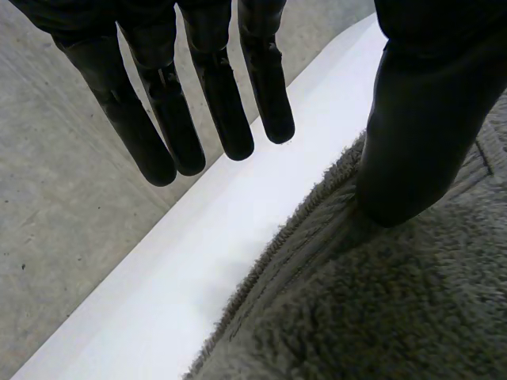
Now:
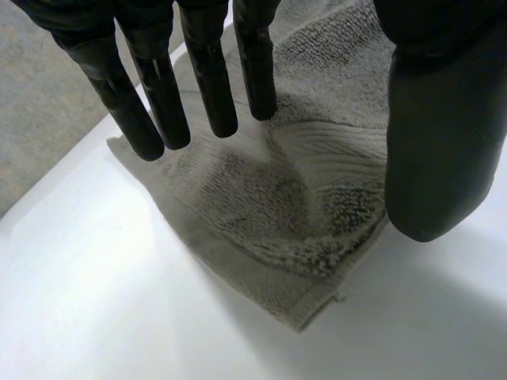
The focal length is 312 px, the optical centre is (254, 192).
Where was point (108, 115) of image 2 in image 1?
[51, 337]
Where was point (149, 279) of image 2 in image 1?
out of view
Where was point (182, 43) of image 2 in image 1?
[154, 228]
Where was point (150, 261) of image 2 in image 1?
out of view
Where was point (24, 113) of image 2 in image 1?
out of view
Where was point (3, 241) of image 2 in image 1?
out of view
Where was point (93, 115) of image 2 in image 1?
[29, 342]
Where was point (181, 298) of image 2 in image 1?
out of view
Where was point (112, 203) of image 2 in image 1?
out of view
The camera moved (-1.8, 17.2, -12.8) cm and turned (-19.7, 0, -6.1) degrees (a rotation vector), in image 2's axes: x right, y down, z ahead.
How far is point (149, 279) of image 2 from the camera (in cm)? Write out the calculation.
In image 1: out of view, so can't triangulate
Depth by eye ≈ 20.1 cm
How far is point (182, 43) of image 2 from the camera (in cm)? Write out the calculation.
In image 1: (154, 228)
Lens distortion: small
Corrected for the turn = (154, 228) rotated by (19.7, 0, 6.1) degrees = (154, 108)
Disparity in y = 108 − 43 = 65 px
Pixels from centre = 108 − 192 = -84 px
Depth = (focal length × move down − pixels from centre × move ahead) / disparity = (312 × 17.2 − (-84) × (-12.8)) / 65 = (5366.4 − 1075.2) / 65 = 4291.2 / 65 = 66.0 cm
